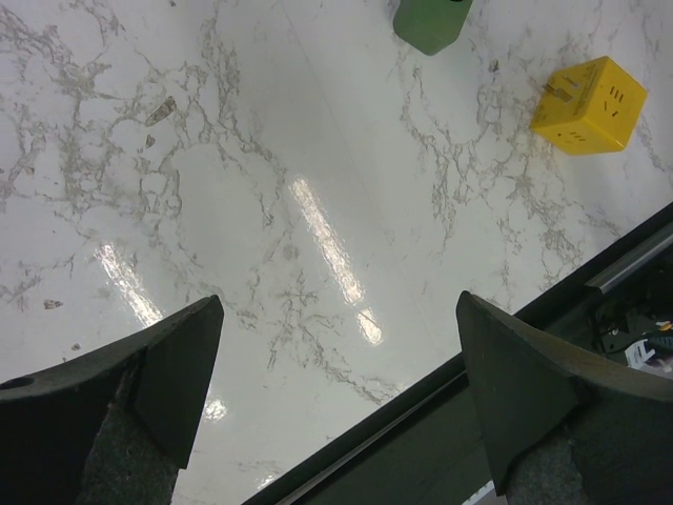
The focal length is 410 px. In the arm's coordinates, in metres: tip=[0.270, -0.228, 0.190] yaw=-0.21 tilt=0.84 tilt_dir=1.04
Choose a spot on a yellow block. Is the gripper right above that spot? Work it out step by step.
Yellow block: pixel (592, 102)
Going straight down, the gripper lands at: (263, 257)
Gap right in the picture ≈ 0.261 m
Gap up in the picture ≈ 0.124 m
Picture right, in the arm's axes = (cos(yaw), sin(yaw)) = (cos(-0.21), sin(-0.21)) = (0.978, -0.208)
Picture up, in the arm's axes = (-sin(yaw), cos(yaw)) = (0.208, 0.978)
Move = gap right × picture right + gap up × picture up = 0.261 × (0.978, -0.208) + 0.124 × (0.208, 0.978) = (0.281, 0.067) m
Goal = tip + move = (0.270, -0.228) + (0.281, 0.067) = (0.551, -0.161) m
Length of the move = √(0.281² + 0.067²) = 0.289 m
Lined up (within 0.02 m)? 0.289 ≥ 0.02, so no
